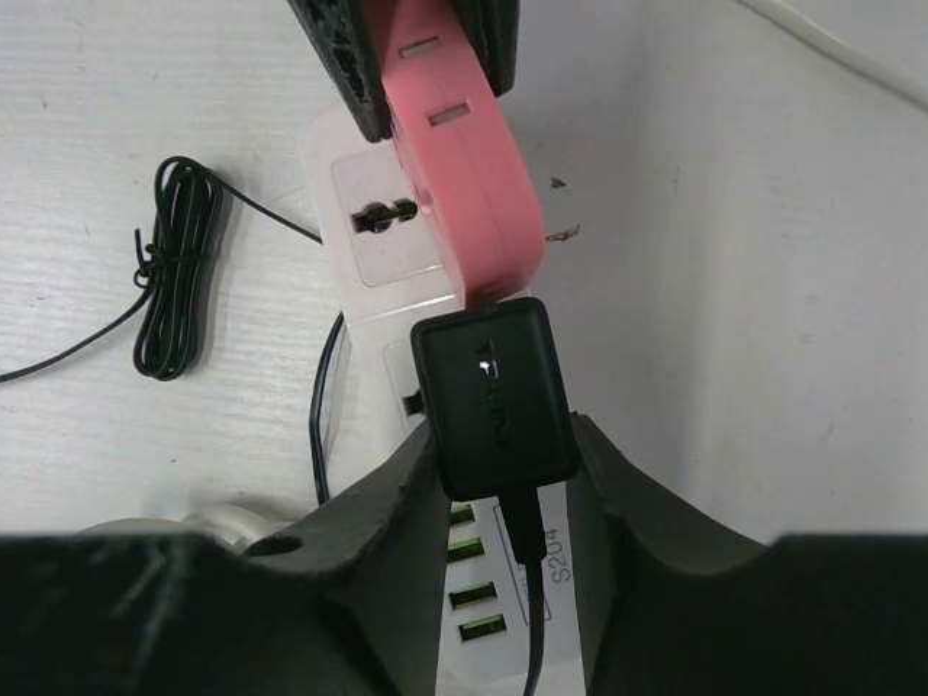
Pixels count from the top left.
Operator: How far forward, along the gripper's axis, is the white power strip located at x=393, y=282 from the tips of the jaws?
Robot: 1.5 inches
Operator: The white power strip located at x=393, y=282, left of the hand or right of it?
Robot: left
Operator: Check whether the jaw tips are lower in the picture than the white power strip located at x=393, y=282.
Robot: yes
